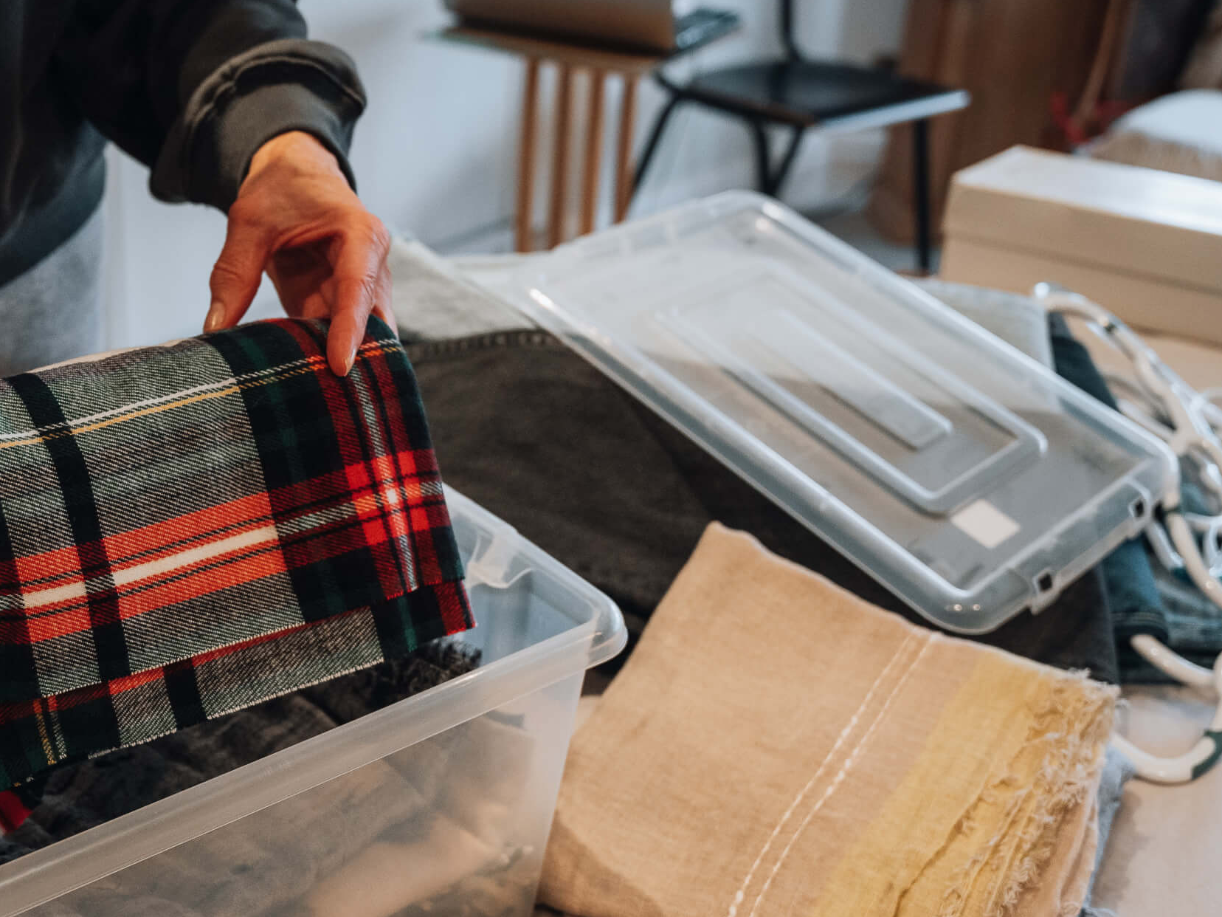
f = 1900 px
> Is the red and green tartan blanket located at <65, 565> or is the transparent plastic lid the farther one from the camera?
The transparent plastic lid.
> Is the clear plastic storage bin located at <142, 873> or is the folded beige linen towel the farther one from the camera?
The folded beige linen towel.
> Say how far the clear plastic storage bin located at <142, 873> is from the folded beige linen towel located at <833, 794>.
Approximately 351 millimeters.
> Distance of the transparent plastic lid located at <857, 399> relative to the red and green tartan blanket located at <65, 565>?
Approximately 562 millimeters.
